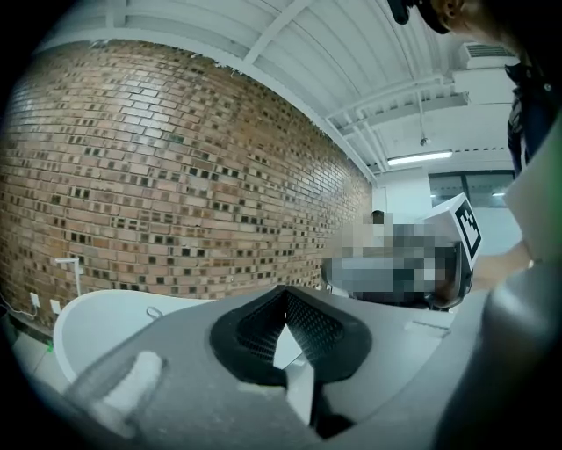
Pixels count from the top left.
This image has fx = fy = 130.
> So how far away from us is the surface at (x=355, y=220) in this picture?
The depth is 213.5 cm.
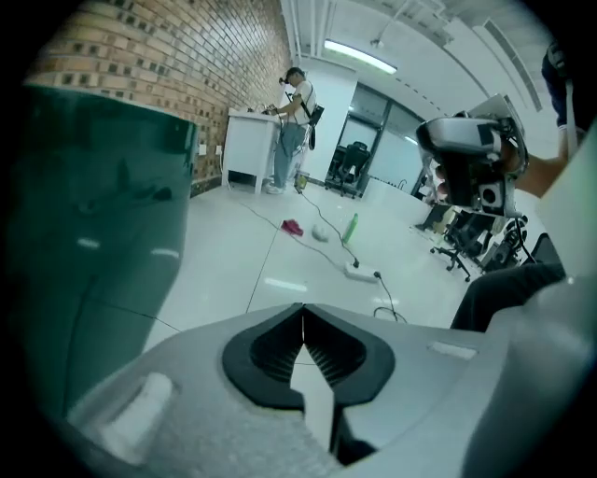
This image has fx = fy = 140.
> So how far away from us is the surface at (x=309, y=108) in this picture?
The depth is 114.6 cm.
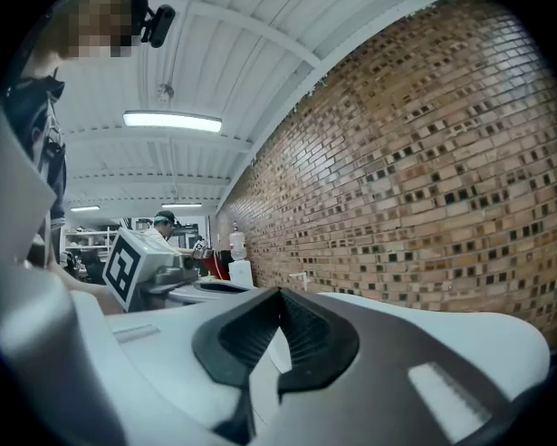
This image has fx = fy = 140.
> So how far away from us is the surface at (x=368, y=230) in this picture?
The depth is 74.4 cm.
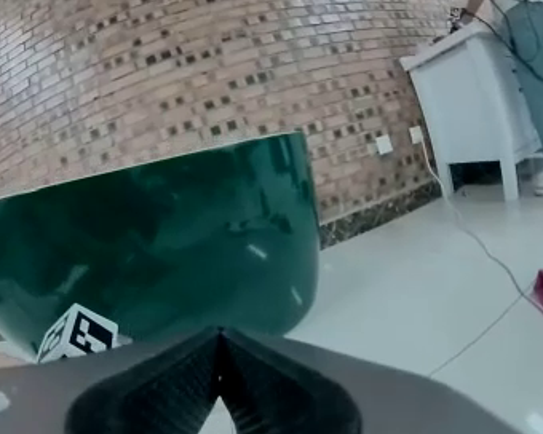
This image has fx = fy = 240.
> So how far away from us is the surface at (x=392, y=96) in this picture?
The depth is 119.4 cm.
